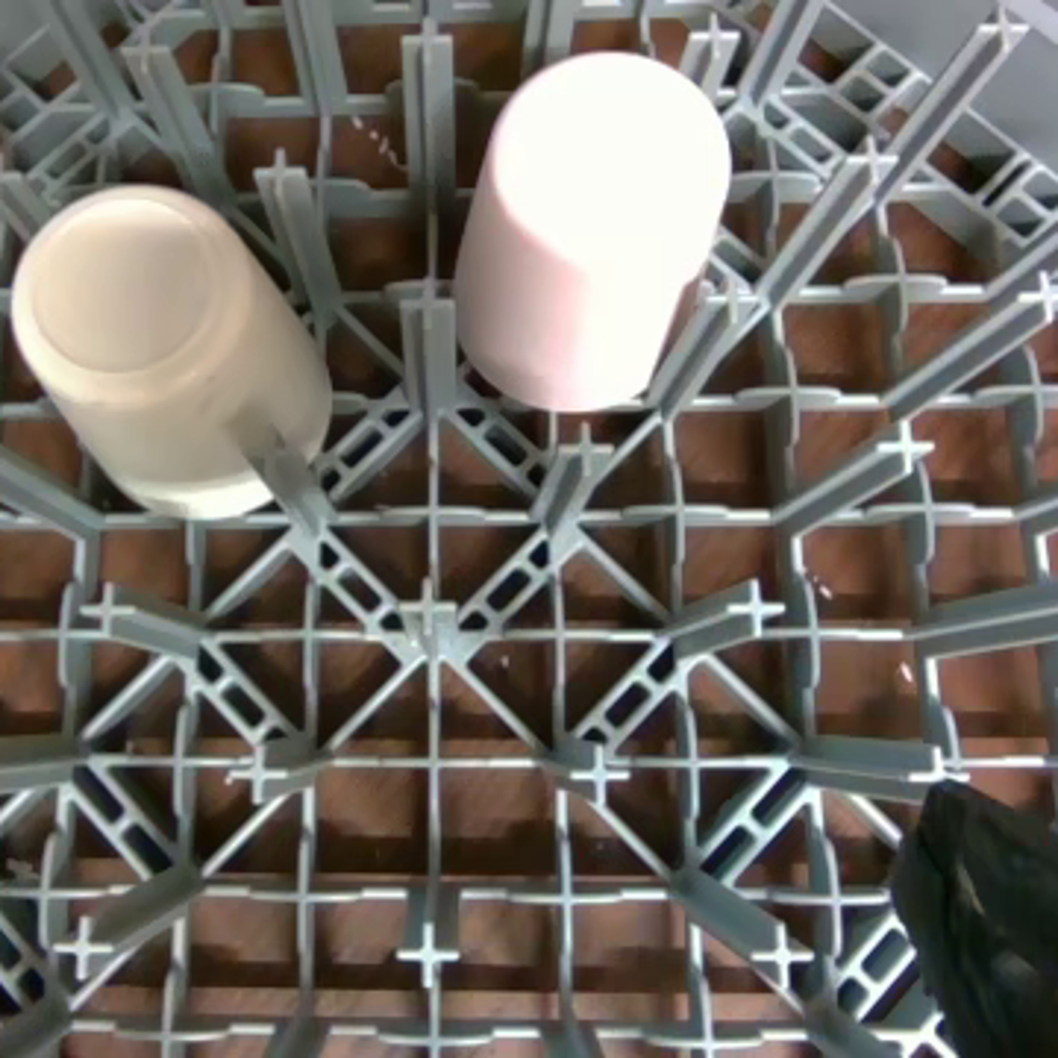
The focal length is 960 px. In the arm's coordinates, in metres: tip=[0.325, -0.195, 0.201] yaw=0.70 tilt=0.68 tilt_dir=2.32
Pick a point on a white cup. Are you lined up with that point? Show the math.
White cup: at (163, 336)
Going straight down, the gripper lands at: (446, 801)
Gap right in the image ≈ -0.064 m
Gap up in the image ≈ 0.106 m
Image right, in the arm's axes = (cos(yaw), sin(yaw)) = (cos(0.70), sin(0.70)) = (0.765, 0.644)
Image up, in the arm's axes = (-sin(yaw), cos(yaw)) = (-0.644, 0.765)
Move = gap right · image right + gap up · image up = -0.064 · (0.765, 0.644) + 0.106 · (-0.644, 0.765) = (-0.117, 0.040) m
Goal = tip + move = (0.325, -0.195) + (-0.117, 0.040) = (0.208, -0.155) m
Length of the move = √((-0.117)² + 0.040²) = 0.124 m
Lined up (within 0.02 m)? 0.124 ≥ 0.02, so no
